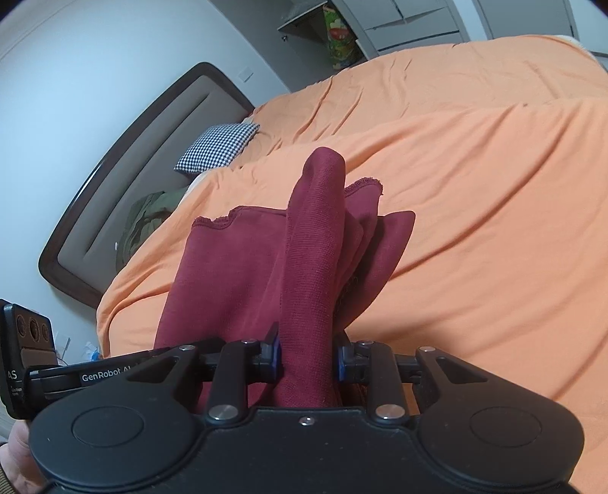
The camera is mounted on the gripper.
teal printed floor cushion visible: 0
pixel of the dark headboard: 125,163
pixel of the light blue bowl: Not in this picture
